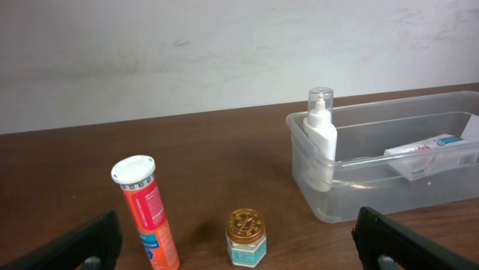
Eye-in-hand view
Measured against the claw, the toothpaste box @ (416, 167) lies right.
Lining up the fingers on the small gold-lidded jar means moving them 0.6 centimetres right and 11.5 centimetres down.
In the left-right direction, the white cap @ (133, 169) is displaced from the claw by 8.6 centimetres left.
Moving straight along its axis, the tool tip reaches the level of the toothpaste box after 14.6 centimetres.
